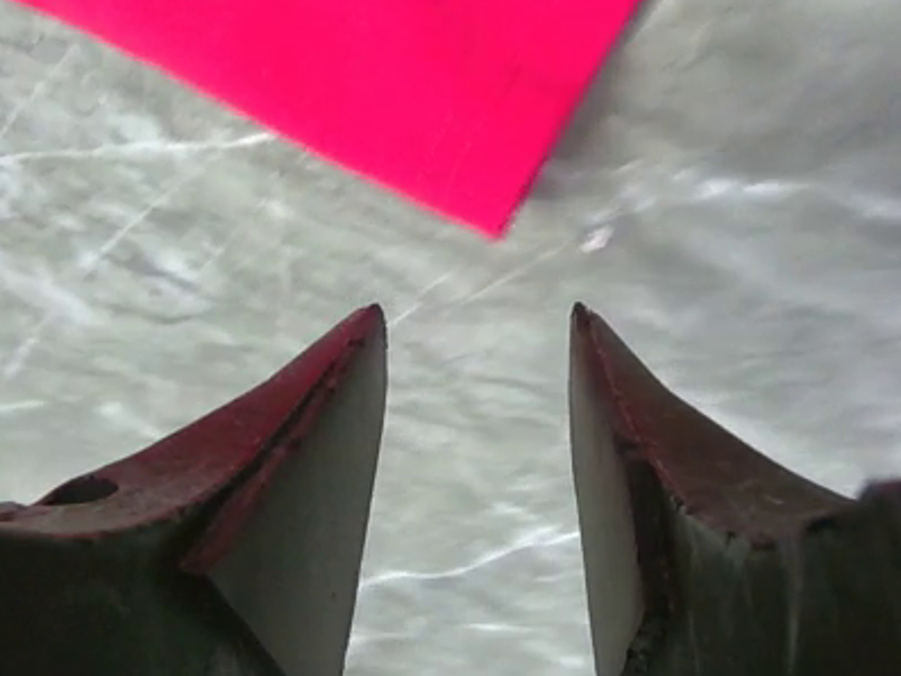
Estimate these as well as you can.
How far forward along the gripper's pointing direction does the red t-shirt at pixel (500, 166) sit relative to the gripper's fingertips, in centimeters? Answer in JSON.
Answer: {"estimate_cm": 6.0}
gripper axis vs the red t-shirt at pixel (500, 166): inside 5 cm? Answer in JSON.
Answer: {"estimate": true}
